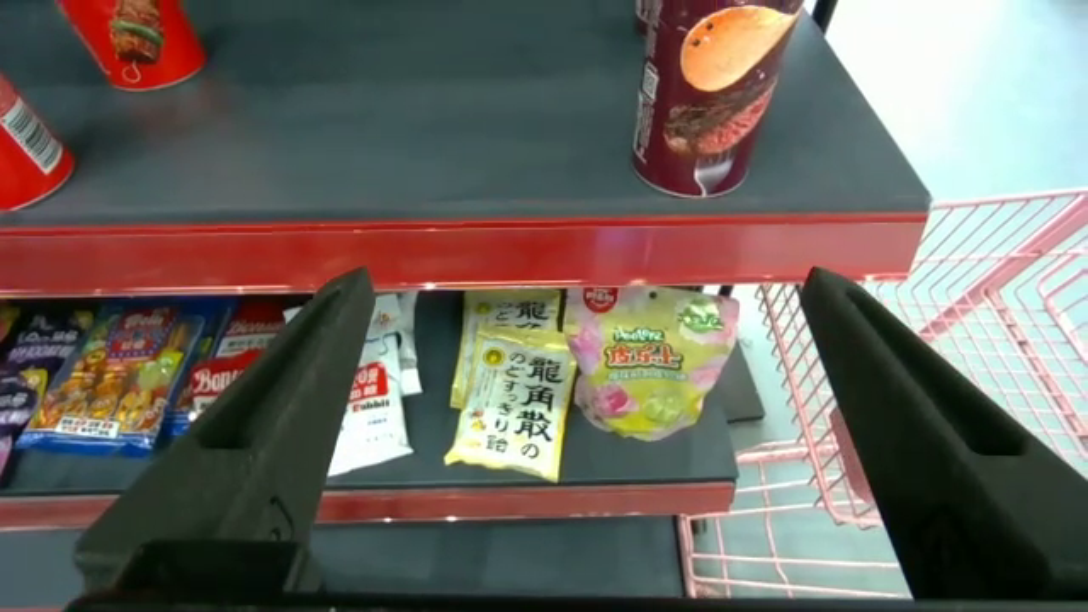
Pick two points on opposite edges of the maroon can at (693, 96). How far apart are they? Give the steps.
Actual span ≈ 6.3 cm
Edges: (637, 95), (770, 99)
Span in the image = sqrt((770 - 637)^2 + (99 - 95)^2) = 133 px
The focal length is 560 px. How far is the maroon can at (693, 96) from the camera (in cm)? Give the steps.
Distance = focal length * actual span / span in the image = 560 * 6.3 / 133 = 26.5 cm
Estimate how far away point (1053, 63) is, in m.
2.144
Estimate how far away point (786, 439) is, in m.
1.138
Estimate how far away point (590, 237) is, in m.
0.307
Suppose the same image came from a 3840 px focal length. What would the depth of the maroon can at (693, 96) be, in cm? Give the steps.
Distance = focal length * actual span / span in the image = 3840 * 6.3 / 133 = 181.9 cm
